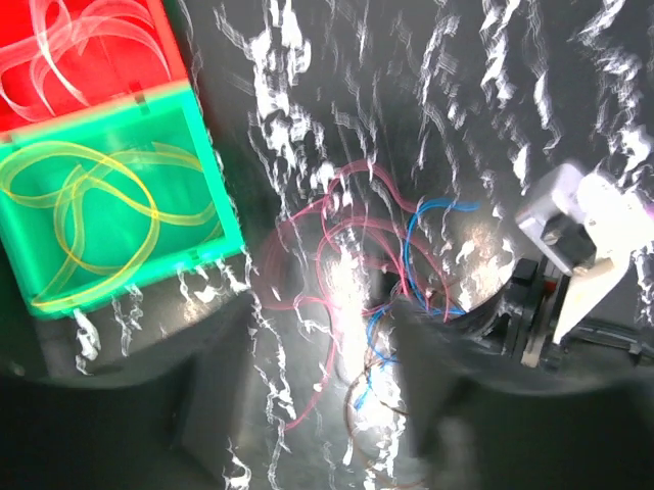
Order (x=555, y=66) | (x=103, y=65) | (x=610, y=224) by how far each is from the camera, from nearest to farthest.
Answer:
(x=610, y=224)
(x=103, y=65)
(x=555, y=66)

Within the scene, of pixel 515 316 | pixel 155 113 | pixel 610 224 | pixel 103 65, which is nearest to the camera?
pixel 610 224

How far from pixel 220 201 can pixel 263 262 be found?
0.10m

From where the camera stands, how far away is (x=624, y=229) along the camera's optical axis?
0.17 m

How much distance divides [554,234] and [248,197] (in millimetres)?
256

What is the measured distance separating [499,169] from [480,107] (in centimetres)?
6.2

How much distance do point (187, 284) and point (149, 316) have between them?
0.04 meters

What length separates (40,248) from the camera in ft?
1.01

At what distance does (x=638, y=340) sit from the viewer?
0.20 m

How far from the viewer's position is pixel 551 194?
0.555 feet

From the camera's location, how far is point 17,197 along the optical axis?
0.30 m

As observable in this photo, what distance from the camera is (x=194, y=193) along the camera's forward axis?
0.35 meters

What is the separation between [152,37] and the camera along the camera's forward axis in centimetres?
34.2

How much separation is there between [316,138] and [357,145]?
3.8cm

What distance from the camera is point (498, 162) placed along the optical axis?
383 mm

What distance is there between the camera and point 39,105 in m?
0.33

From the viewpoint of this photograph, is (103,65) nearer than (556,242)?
No

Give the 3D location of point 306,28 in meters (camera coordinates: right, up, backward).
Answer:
(-0.020, 0.202, -0.361)

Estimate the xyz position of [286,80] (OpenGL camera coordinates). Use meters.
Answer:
(-0.038, 0.153, -0.360)

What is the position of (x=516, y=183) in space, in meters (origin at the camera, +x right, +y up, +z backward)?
(0.183, 0.064, -0.386)

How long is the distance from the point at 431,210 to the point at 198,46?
25.8cm

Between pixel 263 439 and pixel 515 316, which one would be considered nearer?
pixel 515 316

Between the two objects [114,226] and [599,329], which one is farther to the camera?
[114,226]
